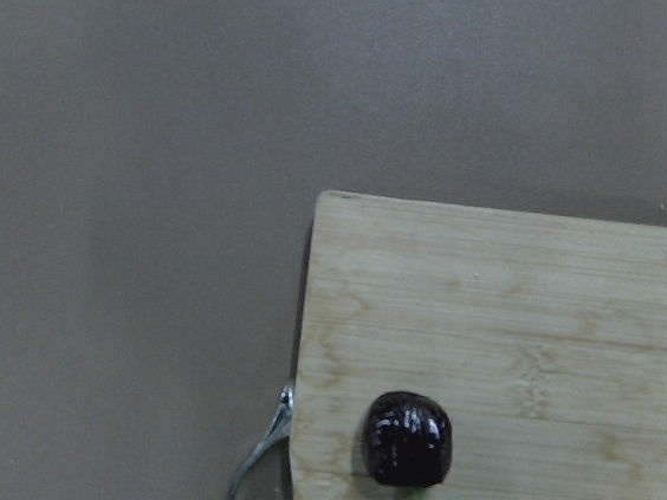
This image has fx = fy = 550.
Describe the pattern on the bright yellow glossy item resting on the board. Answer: The glossy item on the board is not yellow; it is very dark, almost black.
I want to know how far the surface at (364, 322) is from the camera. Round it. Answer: 17 cm
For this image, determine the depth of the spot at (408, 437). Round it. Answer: 15 cm
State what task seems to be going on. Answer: Possibly picking up an item from a board
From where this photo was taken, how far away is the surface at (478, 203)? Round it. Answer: 19 cm
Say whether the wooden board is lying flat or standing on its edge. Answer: The wooden board is lying flat.
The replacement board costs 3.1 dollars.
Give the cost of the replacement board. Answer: 3.1 dollars
